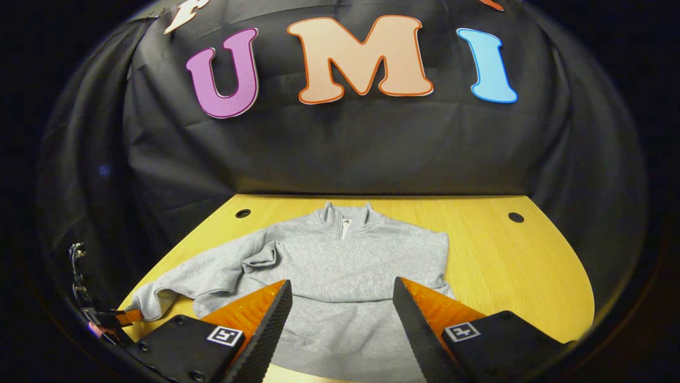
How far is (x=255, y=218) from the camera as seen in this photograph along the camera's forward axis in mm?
573

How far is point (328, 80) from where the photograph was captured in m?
0.458

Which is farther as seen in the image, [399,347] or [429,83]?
[429,83]

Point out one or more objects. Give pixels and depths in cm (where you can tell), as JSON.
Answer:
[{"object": "yellow wooden table", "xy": [526, 268]}, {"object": "grey zip-neck sweatshirt", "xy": [347, 268], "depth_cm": 34.9}]

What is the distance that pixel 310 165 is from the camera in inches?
23.62

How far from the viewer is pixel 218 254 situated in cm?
41.2

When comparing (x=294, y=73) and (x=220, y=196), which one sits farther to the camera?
(x=220, y=196)

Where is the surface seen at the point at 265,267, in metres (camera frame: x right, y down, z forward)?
(-0.154, 0.176, 0.376)

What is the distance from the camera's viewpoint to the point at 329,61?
1.407 ft

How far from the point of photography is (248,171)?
0.635 m

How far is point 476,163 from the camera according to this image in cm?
50.3

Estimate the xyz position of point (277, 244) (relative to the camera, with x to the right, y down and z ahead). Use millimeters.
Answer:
(-146, 140, 450)

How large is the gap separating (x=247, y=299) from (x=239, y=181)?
641 millimetres

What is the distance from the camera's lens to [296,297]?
0.304 metres

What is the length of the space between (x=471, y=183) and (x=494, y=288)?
377 mm

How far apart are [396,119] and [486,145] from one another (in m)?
0.283

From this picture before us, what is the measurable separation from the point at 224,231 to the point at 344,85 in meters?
0.561
